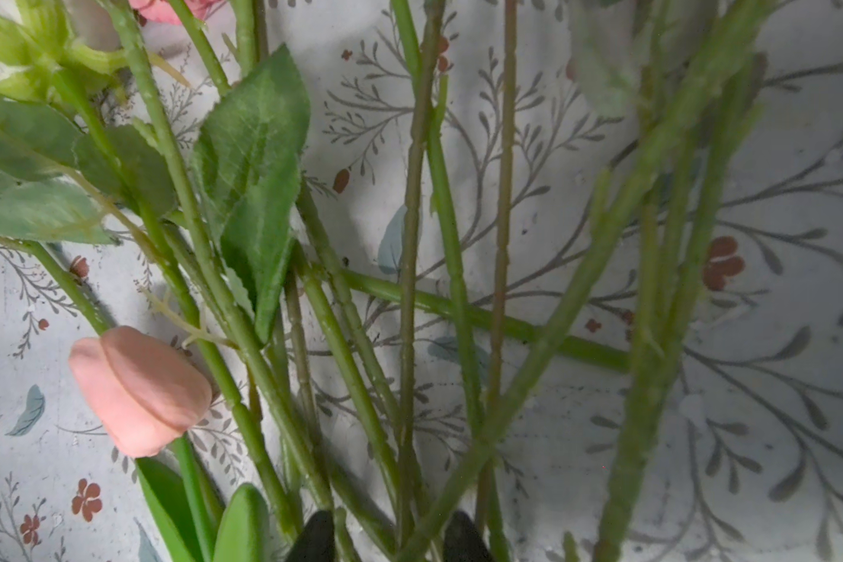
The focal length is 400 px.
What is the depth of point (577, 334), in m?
0.12
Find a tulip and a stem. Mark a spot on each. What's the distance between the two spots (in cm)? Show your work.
Tulip: at (144, 391), depth ≈ 12.8 cm
Stem: at (579, 349), depth ≈ 11.8 cm
Offset in the image plane ≈ 13.6 cm
Depth offset = 12.8 - 11.8 = 1.0 cm
Straight-line distance = √(offset in the image plane² + depth offset²) = √(13.6² + 1.0²) = 13.6 cm
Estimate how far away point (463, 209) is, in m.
0.13
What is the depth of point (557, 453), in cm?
12.0
